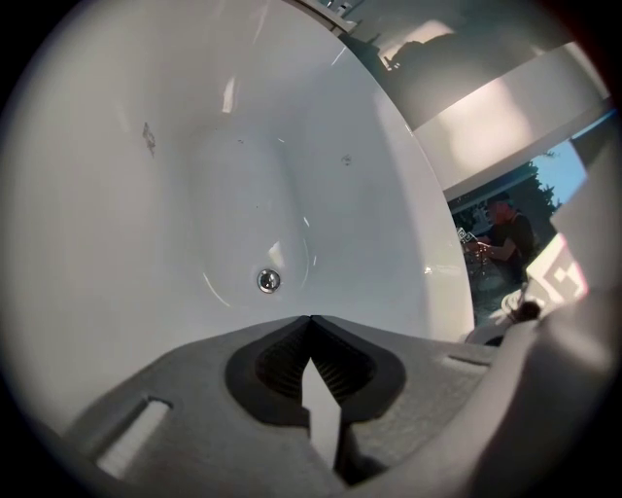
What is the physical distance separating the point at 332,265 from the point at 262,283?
8.41 inches

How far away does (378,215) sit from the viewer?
0.378 m

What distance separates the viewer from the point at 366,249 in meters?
0.397

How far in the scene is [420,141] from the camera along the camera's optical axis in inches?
12.33

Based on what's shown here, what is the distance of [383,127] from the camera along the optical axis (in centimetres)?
33.4

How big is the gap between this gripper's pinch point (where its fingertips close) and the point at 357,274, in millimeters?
321

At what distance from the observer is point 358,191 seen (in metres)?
0.410

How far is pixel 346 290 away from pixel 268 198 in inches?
14.92

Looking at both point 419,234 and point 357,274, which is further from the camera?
point 357,274

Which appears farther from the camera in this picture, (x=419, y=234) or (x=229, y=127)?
(x=229, y=127)

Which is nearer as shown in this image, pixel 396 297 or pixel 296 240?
pixel 396 297

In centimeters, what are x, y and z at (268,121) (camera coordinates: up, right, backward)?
(54.1, -18.2, -50.4)

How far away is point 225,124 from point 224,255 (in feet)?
1.729

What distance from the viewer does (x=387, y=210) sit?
362 mm

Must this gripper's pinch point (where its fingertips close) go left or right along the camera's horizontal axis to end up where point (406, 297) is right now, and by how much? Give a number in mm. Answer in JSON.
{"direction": "right", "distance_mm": 227}

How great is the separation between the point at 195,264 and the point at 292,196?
36.2 centimetres

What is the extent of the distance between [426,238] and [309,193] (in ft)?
1.247

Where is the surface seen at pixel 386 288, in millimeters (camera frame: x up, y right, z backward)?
(-105, 194, -355)

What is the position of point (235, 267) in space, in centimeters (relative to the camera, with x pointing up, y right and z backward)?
(-5.5, -20.9, -38.1)

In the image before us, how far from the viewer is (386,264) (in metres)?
0.363

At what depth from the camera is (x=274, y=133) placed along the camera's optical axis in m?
0.521

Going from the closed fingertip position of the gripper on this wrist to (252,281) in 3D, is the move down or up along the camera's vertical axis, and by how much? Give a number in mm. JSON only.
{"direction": "down", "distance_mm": 40}

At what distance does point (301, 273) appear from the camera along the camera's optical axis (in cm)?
46.1

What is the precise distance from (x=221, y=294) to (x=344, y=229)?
0.387 m

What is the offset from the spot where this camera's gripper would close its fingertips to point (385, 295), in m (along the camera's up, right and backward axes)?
(-0.069, 0.183, -0.243)
